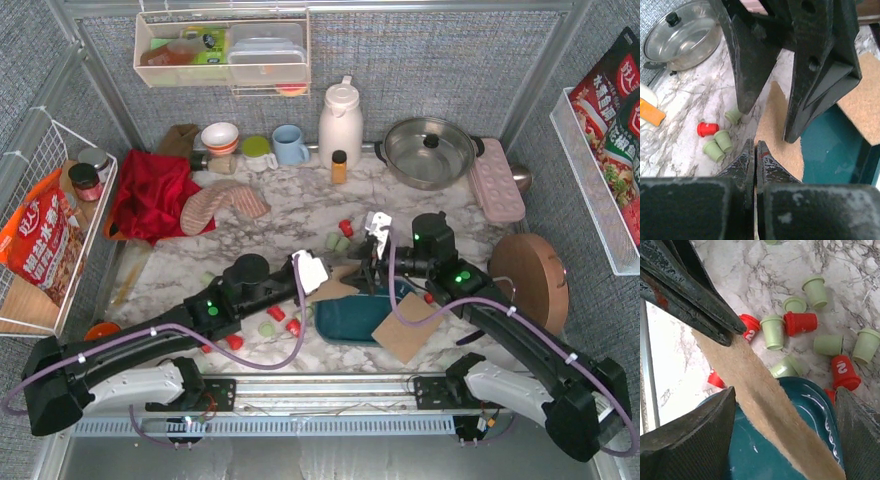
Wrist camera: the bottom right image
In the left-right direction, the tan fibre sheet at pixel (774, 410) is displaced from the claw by 2 mm left.
